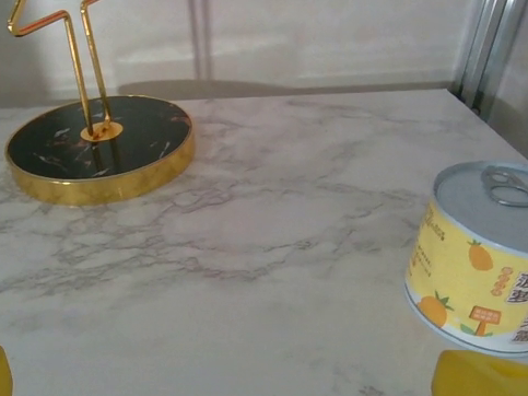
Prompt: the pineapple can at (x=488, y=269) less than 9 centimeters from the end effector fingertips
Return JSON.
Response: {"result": false}

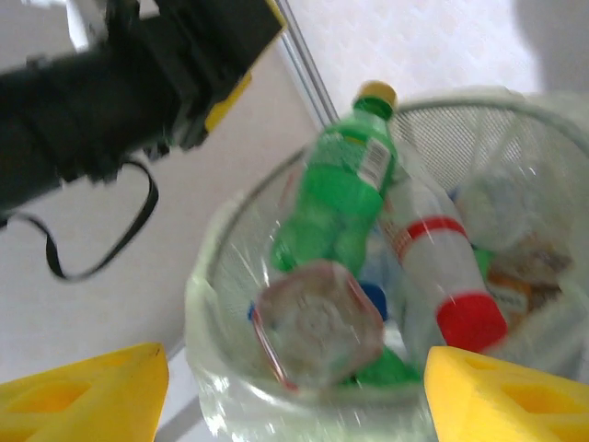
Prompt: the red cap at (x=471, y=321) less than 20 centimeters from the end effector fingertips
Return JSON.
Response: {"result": true}

